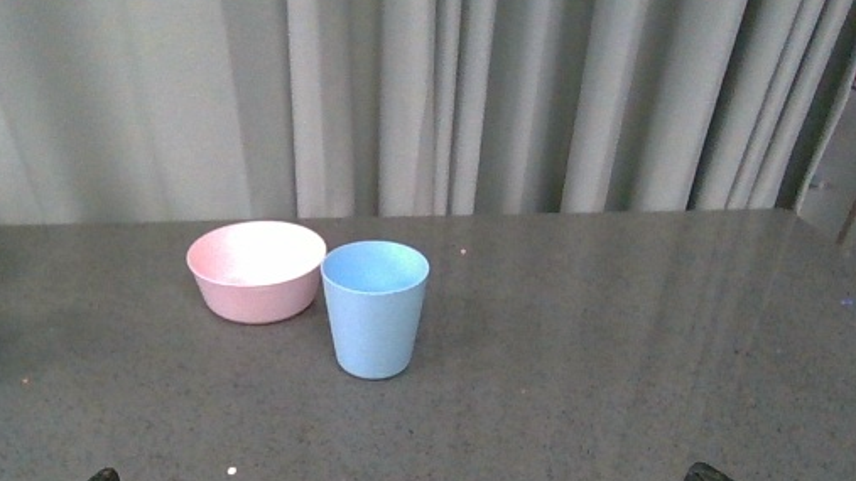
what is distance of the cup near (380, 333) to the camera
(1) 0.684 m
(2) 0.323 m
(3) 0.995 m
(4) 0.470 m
4
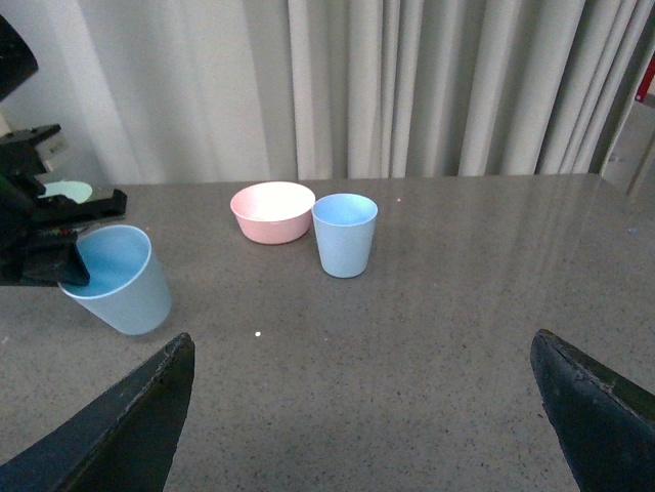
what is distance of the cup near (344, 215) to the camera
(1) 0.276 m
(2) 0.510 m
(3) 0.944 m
2
